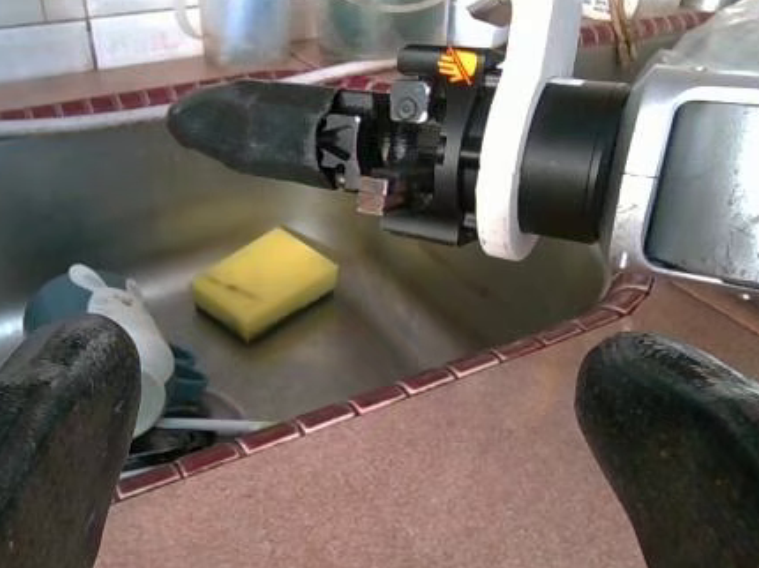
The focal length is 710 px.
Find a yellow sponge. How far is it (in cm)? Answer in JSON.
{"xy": [276, 274], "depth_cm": 54.0}
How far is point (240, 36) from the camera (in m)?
0.515
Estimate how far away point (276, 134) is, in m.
0.220
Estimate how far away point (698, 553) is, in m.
0.074
